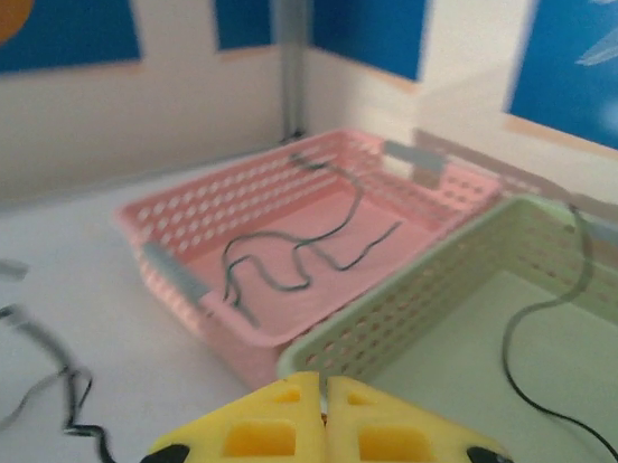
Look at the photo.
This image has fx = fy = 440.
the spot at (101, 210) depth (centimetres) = 53
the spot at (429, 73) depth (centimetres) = 51
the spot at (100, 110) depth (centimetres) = 62
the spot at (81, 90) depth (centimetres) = 59
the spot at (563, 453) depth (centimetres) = 27
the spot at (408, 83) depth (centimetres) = 54
